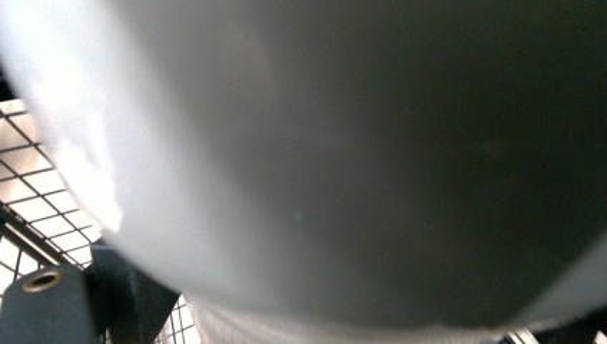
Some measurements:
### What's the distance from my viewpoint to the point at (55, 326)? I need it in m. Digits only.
0.052

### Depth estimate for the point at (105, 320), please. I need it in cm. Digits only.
6.5

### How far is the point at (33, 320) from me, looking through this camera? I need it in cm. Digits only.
5.2

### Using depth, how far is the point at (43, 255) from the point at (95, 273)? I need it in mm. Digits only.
110

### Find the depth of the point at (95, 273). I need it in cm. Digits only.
6.6

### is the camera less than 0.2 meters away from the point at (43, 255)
yes

